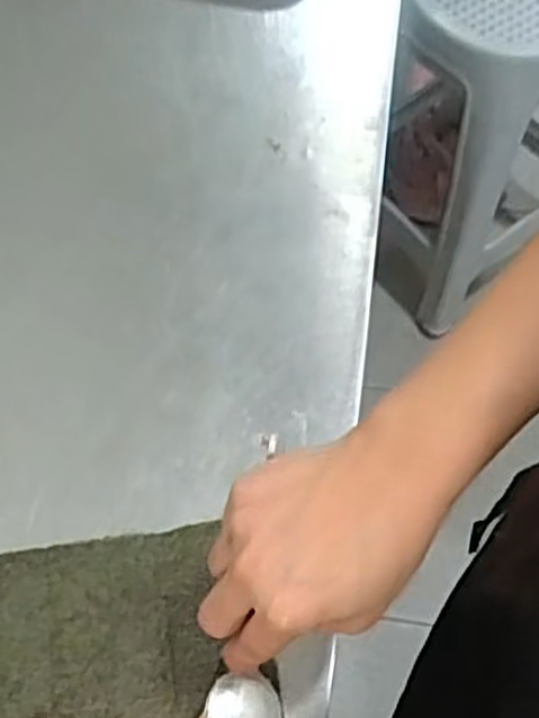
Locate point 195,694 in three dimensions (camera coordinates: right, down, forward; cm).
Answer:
(-3.7, 16.9, 40.4)

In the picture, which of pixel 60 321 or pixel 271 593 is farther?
pixel 60 321

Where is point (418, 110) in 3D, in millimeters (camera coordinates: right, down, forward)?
(251, -415, 1617)

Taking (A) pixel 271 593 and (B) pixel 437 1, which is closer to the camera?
(A) pixel 271 593

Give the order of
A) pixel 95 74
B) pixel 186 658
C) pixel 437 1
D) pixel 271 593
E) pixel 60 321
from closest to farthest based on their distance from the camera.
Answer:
1. pixel 271 593
2. pixel 186 658
3. pixel 60 321
4. pixel 95 74
5. pixel 437 1

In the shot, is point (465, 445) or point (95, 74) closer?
point (465, 445)

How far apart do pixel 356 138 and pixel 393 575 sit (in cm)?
36.6

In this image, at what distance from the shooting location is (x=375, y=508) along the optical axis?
334 millimetres

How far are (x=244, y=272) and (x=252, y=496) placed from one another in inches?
9.30

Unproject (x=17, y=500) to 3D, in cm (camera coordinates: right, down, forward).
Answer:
(-14.4, 8.1, 46.9)

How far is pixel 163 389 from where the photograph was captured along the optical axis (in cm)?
50.7

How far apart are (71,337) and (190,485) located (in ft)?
0.42

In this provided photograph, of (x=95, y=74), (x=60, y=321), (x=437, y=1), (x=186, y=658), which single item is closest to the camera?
(x=186, y=658)

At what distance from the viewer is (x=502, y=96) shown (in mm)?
1210

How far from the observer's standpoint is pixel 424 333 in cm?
148.5

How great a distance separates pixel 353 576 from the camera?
12.84 inches

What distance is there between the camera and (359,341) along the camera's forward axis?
0.53 metres

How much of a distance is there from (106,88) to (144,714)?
1.464 ft

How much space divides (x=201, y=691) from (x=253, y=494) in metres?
0.13

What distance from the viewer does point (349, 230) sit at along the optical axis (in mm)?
577

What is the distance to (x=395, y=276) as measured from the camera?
158.5cm

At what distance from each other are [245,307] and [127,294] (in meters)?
0.08

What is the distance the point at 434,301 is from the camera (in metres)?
1.47
